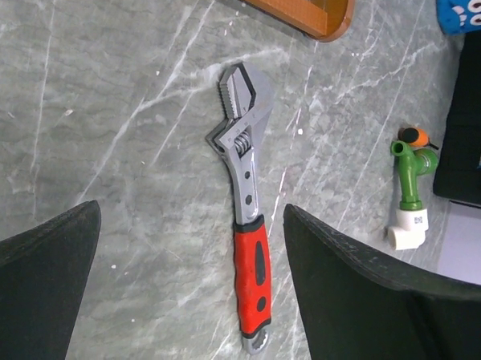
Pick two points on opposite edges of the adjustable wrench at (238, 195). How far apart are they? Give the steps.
Physical size ≈ 20.8 cm
Edges: (238, 312), (240, 62)
Apparent size = √((240 − 238)² + (312 − 62)²) = 250 px
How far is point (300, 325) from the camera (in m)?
0.381
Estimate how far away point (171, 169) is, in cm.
23.8
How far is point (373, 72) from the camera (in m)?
0.412
